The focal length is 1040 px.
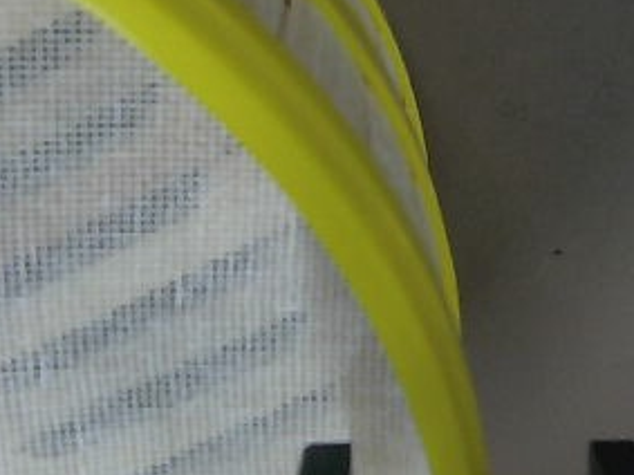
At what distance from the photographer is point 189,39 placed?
0.102 m

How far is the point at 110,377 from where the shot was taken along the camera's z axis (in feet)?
0.550

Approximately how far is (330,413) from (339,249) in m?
0.061

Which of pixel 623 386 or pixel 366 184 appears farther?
pixel 623 386

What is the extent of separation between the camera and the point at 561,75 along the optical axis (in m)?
0.230

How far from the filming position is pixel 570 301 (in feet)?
0.849

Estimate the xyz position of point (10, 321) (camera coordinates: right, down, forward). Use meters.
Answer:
(-0.046, 0.012, 0.164)

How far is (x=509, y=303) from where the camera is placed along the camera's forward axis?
0.260 meters

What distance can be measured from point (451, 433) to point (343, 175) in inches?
1.40

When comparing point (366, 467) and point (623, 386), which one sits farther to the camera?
point (623, 386)

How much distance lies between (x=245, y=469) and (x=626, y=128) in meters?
0.121

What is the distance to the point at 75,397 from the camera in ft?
0.558

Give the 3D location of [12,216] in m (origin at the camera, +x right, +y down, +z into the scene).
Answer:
(-0.044, -0.003, 0.155)

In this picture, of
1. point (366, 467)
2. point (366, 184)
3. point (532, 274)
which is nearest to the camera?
point (366, 184)

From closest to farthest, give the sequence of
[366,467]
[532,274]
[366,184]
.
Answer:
[366,184]
[366,467]
[532,274]

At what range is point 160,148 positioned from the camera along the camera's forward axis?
5.82 inches

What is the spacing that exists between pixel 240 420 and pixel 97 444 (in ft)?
0.078

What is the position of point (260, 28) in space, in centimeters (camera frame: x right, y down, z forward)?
(-0.6, -2.2, 11.0)

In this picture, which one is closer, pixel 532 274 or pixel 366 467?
pixel 366 467

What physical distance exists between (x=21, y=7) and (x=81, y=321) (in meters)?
0.050

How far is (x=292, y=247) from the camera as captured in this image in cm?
15.4

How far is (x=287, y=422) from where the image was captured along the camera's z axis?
0.169 metres

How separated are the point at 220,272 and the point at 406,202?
4.4cm
